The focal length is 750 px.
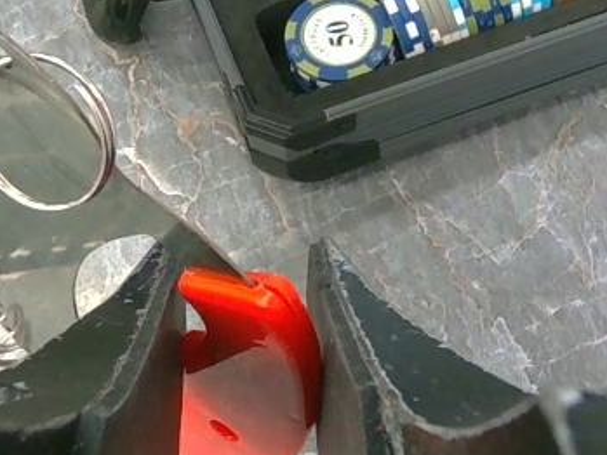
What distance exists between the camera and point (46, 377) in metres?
0.080

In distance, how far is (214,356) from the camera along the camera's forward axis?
0.413ft

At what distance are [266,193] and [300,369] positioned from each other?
0.192 meters

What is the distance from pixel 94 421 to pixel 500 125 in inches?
10.83

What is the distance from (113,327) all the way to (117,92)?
256 mm

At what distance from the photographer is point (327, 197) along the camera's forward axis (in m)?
0.306

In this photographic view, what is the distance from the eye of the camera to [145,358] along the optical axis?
0.089 meters

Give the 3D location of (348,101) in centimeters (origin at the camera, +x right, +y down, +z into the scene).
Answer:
(1.5, -4.4, 25.9)

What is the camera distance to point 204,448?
151mm

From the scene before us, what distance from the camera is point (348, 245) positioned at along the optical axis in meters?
0.298

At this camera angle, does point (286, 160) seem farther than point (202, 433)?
Yes

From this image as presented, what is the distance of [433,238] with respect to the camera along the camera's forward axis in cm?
29.7

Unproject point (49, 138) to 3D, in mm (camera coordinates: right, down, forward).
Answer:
(-46, -16, 133)

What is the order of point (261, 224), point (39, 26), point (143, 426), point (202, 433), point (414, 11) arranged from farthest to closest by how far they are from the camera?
1. point (39, 26)
2. point (261, 224)
3. point (414, 11)
4. point (202, 433)
5. point (143, 426)

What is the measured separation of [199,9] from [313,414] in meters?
0.196

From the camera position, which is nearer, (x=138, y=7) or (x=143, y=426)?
(x=143, y=426)

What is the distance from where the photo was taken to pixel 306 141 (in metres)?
0.263

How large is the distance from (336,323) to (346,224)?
200 millimetres

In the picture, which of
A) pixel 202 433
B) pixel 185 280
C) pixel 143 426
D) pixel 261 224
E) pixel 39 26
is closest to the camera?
pixel 143 426

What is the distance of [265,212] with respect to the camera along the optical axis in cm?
30.6

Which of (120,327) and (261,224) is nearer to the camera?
(120,327)

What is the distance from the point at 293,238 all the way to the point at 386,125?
0.197 ft

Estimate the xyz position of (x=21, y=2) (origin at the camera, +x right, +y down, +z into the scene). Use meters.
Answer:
(-0.141, -0.112, 0.360)
